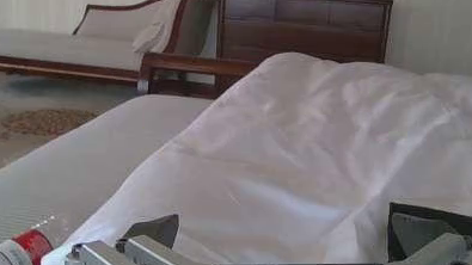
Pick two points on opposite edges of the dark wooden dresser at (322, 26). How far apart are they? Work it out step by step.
Physical size ≈ 112.6 cm
Edge pixels: (219, 22), (388, 29)
Size in pixels = √((388 - 219)² + (29 - 22)²) = 169 px
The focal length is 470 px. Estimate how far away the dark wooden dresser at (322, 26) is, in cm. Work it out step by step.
Depth = focal length × physical size / size in pixels = 470 × 112.6 / 169 = 313.1 cm
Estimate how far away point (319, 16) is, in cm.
312.7
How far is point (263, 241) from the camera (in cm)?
44.2
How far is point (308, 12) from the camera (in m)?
3.129
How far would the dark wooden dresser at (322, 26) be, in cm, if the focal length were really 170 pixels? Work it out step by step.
Depth = focal length × physical size / size in pixels = 170 × 112.6 / 169 = 113.3 cm
